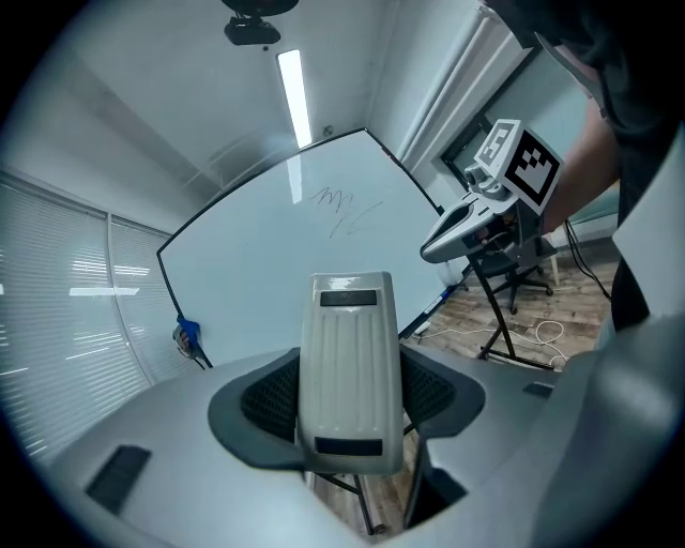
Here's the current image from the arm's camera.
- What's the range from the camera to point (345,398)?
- 6.7cm
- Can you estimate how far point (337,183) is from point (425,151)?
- 243.3cm
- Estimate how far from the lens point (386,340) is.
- 7.9cm
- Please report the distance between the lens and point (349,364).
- 7.3cm
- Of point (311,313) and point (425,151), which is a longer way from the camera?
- Point (425,151)
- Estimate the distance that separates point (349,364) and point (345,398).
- 1.8cm
